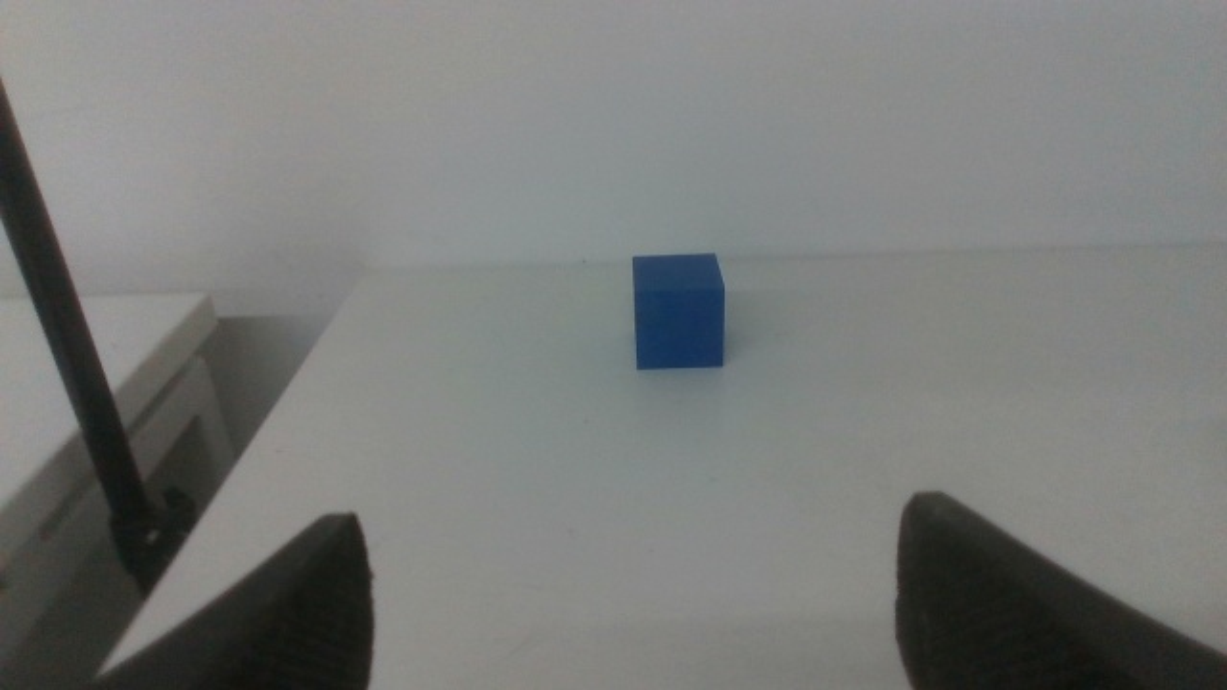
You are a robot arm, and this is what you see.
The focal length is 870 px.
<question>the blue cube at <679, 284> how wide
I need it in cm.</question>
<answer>I'd put it at 4.9 cm.</answer>
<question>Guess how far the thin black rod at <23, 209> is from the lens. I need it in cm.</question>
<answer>About 41.8 cm.</answer>
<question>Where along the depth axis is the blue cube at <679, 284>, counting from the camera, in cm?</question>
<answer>That's 48.6 cm.</answer>
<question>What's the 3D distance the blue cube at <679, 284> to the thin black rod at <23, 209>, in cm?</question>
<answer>I get 32.8 cm.</answer>
